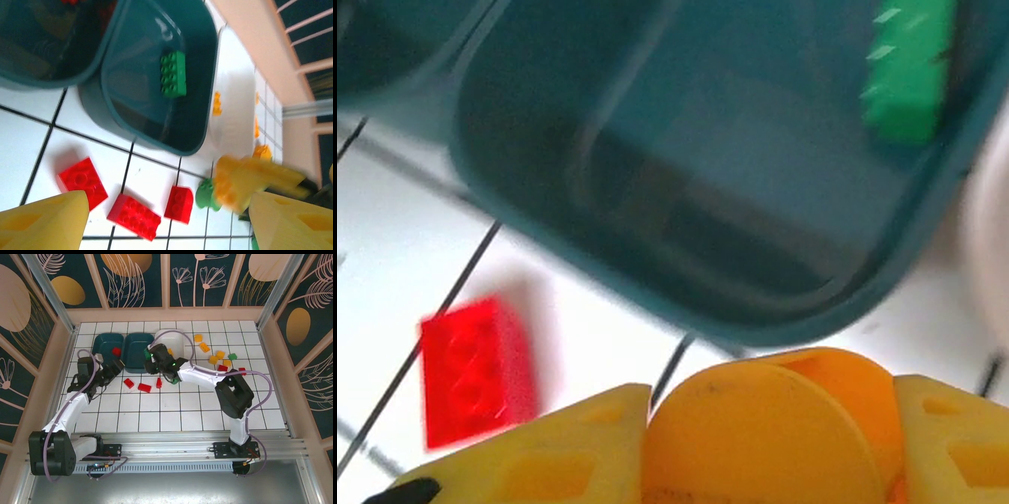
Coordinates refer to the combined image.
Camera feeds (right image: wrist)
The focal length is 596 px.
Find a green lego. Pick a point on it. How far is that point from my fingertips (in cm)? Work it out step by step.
Where the fingertips would meet: pixel (769, 414), depth ≈ 9.3 cm
Green lego: pixel (913, 47), depth ≈ 20.2 cm
Forward = object depth − fingertip depth = 20.2 − 9.3 = 10.9 cm
Right of the fingertips ≈ 5.2 cm
Down from the fingertips ≈ -8.5 cm
Straight-line distance = √(forward² + right² + down²) = √(10.9² + 5.2² + (-8.5)²) = 14.8 cm
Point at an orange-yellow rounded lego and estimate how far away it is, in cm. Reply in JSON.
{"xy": [772, 431], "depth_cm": 7.8}
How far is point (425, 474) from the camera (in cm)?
6.5
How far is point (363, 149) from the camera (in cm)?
28.0
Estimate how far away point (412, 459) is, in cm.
22.2
